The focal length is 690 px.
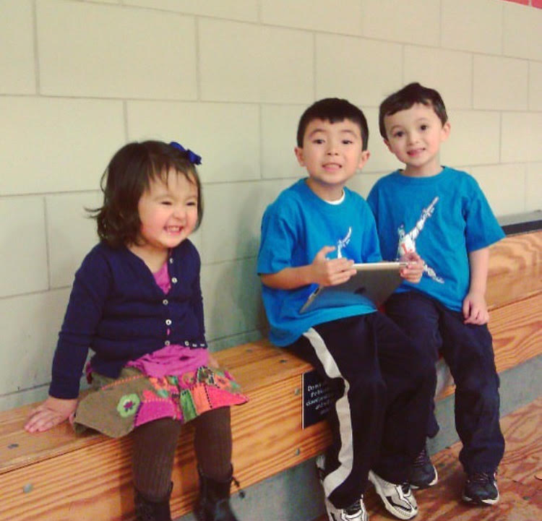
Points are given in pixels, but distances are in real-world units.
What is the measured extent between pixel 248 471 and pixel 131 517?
0.30 metres

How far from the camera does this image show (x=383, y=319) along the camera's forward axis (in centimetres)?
171

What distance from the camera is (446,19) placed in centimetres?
245

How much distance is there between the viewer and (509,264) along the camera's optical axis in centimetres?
255

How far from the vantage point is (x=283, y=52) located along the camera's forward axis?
1.92m

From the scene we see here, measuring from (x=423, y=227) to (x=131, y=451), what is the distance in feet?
3.38

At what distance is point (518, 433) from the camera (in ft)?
7.09

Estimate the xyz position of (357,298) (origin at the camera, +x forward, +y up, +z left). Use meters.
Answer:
(1.69, -0.09, -0.21)

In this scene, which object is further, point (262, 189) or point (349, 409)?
point (262, 189)

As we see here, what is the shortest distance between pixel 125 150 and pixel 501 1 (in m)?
1.97

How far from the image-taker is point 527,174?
2922 mm

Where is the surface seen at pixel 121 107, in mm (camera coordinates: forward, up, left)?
(1577, 348, 341)

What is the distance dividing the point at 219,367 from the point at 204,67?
2.47 ft

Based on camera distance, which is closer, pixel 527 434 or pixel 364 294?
pixel 364 294

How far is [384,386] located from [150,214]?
0.65 meters

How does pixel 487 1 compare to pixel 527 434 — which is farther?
pixel 487 1

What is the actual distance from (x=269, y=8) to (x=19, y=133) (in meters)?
0.80

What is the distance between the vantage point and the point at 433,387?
64.9 inches

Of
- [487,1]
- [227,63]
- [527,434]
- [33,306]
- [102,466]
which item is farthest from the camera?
[487,1]

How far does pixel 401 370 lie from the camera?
1.63 metres

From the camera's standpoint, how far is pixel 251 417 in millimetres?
1502

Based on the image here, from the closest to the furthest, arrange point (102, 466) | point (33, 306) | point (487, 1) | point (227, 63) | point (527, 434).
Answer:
point (102, 466), point (33, 306), point (227, 63), point (527, 434), point (487, 1)

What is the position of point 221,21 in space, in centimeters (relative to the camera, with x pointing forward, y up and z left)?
(176, 60, 13)
